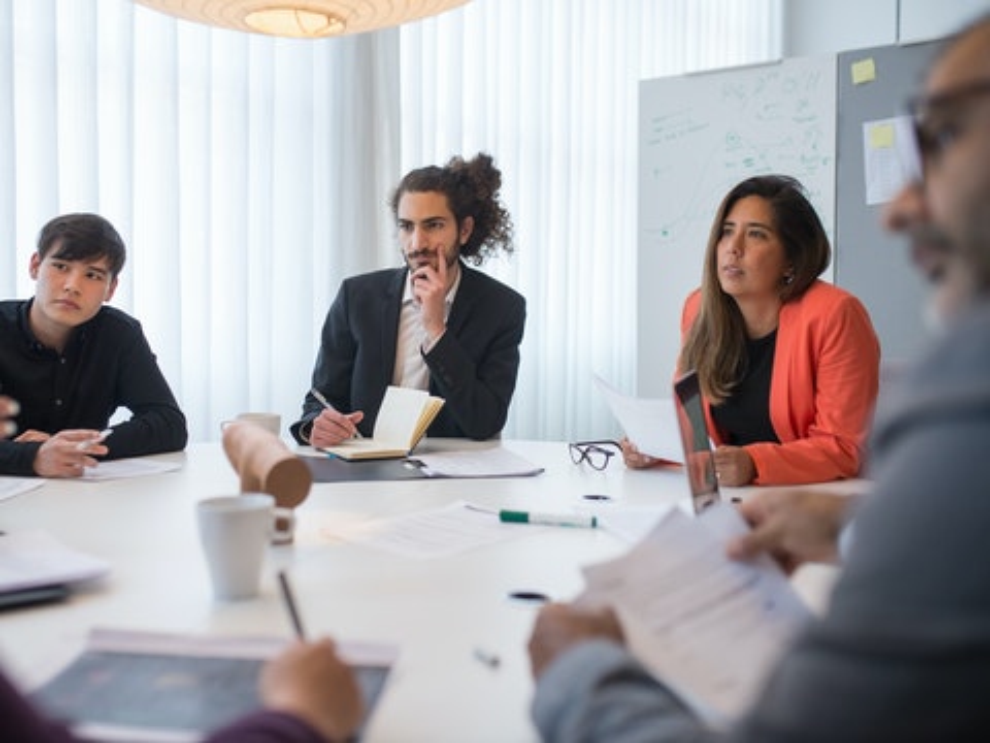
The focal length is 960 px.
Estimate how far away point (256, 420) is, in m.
1.946
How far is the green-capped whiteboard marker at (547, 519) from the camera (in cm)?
139.8
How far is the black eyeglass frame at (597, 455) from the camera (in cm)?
199.6
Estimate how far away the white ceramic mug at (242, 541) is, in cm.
105.9
